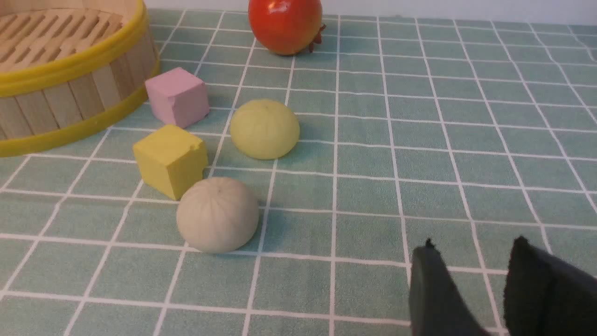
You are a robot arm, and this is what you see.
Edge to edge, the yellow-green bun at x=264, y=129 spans 6 centimetres.
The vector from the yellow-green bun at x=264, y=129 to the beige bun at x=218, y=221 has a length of 10 centimetres.
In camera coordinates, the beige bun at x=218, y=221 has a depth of 26 centimetres.
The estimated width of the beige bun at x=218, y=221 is 5 centimetres.
